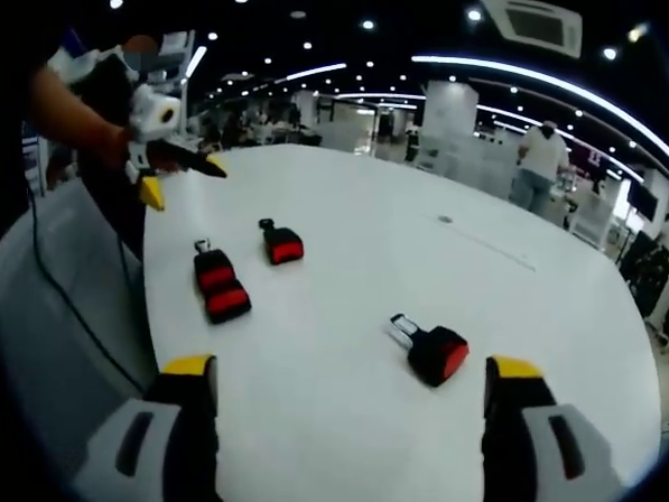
- the point at (244, 142) depth from viewpoint: 501.9 cm
- depth to the point at (259, 159): 107.1 cm
- straight-line distance the point at (216, 288) to the point at (244, 142): 582.3 cm
- the point at (208, 374) to the point at (158, 342) straight line: 19.5 cm
- estimated depth of the point at (216, 288): 24.5 cm
